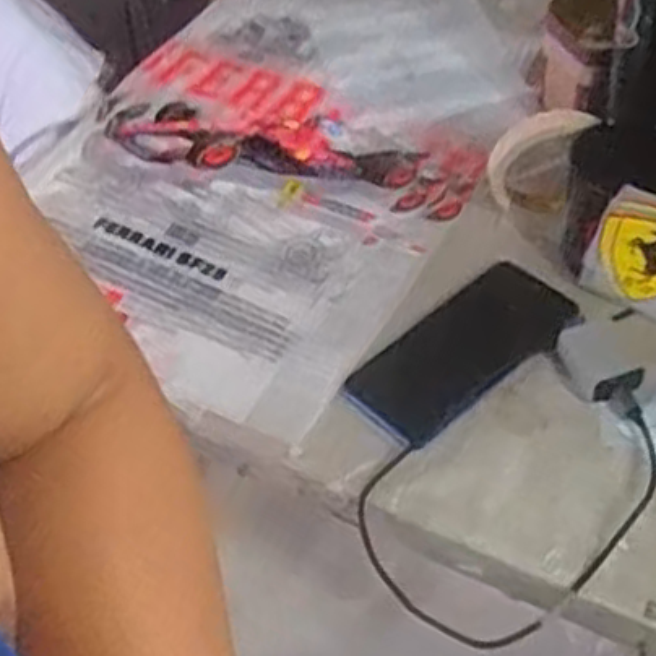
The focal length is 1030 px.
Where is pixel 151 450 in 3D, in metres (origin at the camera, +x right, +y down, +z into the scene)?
(-0.066, 0.046, 0.391)

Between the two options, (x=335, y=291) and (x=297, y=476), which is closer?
(x=297, y=476)

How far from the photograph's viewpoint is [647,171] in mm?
777

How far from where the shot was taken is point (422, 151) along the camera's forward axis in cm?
91.8

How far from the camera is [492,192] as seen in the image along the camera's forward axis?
84.6 centimetres

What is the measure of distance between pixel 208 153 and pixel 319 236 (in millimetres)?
152

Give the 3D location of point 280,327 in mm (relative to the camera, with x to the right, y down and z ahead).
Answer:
(-36, -1, 788)

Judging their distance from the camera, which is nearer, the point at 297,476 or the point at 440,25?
the point at 297,476

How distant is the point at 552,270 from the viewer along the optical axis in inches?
31.40

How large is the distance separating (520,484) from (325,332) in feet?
0.643

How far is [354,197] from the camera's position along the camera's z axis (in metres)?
0.874

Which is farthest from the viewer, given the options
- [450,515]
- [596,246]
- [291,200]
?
[291,200]

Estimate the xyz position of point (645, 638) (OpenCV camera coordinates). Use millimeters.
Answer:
(188, 183, 620)

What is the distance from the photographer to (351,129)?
37.05 inches

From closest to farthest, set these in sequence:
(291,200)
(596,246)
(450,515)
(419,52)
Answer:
(450,515)
(596,246)
(291,200)
(419,52)

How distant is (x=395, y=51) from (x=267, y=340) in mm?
377

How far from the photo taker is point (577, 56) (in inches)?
33.43

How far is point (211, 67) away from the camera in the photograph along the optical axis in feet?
3.325

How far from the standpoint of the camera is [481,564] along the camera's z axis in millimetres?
660

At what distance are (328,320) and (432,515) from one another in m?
0.189

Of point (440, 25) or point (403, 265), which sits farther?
point (440, 25)

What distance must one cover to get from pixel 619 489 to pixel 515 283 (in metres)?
0.196

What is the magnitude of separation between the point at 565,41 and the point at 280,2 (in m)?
0.359
